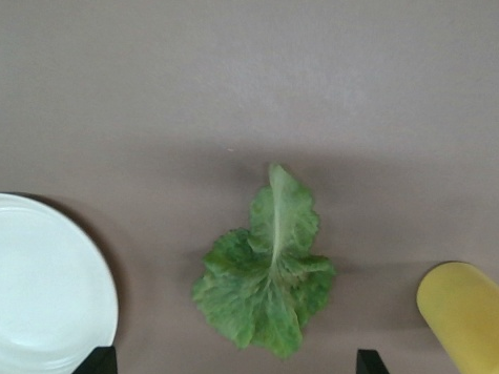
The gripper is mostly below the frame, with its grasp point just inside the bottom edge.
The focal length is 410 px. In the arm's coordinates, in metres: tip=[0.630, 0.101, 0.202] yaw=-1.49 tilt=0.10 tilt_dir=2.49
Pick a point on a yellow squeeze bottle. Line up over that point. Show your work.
Yellow squeeze bottle: at (496, 348)
Spot straight below the gripper: (267, 238)
Gap right in the picture ~ 0.144 m
Gap up in the picture ~ -0.038 m
Picture right, in the arm's axes = (cos(yaw), sin(yaw)) = (cos(-1.49), sin(-1.49)) = (0.081, -0.997)
Picture up, in the arm's axes = (-sin(yaw), cos(yaw)) = (0.997, 0.081)
Move = gap right * picture right + gap up * picture up = 0.144 * (0.081, -0.997) + (-0.038) * (0.997, 0.081) = (-0.026, -0.147) m
Goal = tip + move = (0.630, 0.101) + (-0.026, -0.147) = (0.604, -0.046) m
Length of the move = sqrt((-0.026)**2 + (-0.147)**2) = 0.149 m
Lined up before moving (within 0.02 m)? 0.149 >= 0.02, so no
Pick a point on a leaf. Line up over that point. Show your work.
Leaf: at (267, 273)
Spot straight below the gripper: (267, 238)
Gap right in the picture ~ 0.001 m
Gap up in the picture ~ -0.030 m
Picture right, in the arm's axes = (cos(yaw), sin(yaw)) = (cos(-1.49), sin(-1.49)) = (0.081, -0.997)
Picture up, in the arm's axes = (-sin(yaw), cos(yaw)) = (0.997, 0.081)
Move = gap right * picture right + gap up * picture up = 0.001 * (0.081, -0.997) + (-0.030) * (0.997, 0.081) = (-0.030, -0.003) m
Goal = tip + move = (0.630, 0.101) + (-0.030, -0.003) = (0.600, 0.098) m
Length of the move = sqrt((-0.030)**2 + (-0.003)**2) = 0.030 m
Lined up before moving (within 0.02 m)? 0.030 >= 0.02, so no
